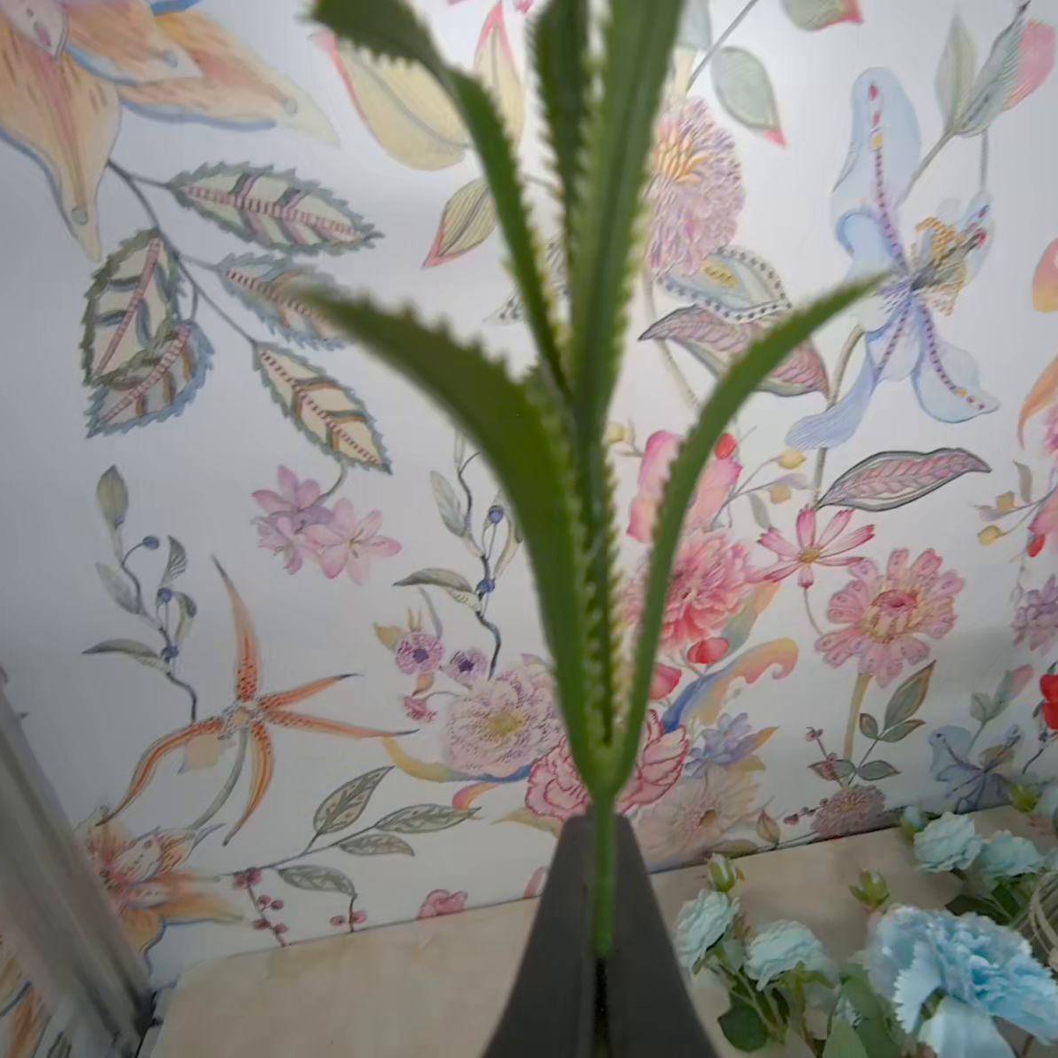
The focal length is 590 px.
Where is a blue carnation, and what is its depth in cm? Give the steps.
Location: (946, 846)
Edges: (917, 859), (975, 832)
Span in pixels = √((975 − 917)² + (859 − 832)²) = 64 px
True span ≈ 6.3 cm
Depth = focal length × true span ÷ span in pixels = 590 × 6.3 ÷ 64 = 58.1 cm
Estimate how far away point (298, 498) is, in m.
0.400
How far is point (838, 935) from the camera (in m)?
0.585
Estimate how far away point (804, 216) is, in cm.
39.8
